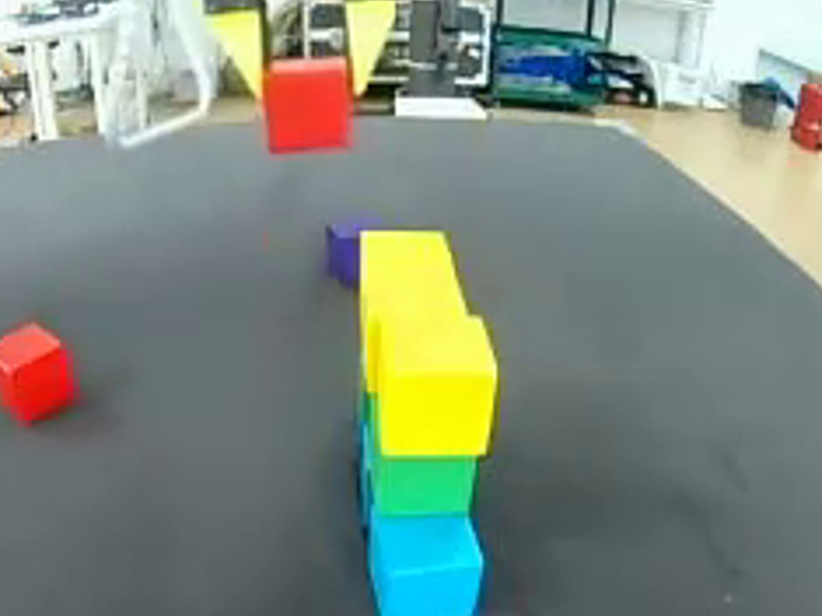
Q1. So how far is the purple cube at 341,236 from the red cube at 29,369? Round it.
A1. 0.19 m

Q2. Need to know the nearer one: the red cube at 29,369 or the yellow cube at 435,369.
A2. the yellow cube

Q3. Tell me the width of the yellow cube at 435,369 in the real world. Round it.
A3. 0.03 m

Q4. Pick the nearer of the purple cube at 341,236 and the blue cube at 428,561.
A4. the blue cube

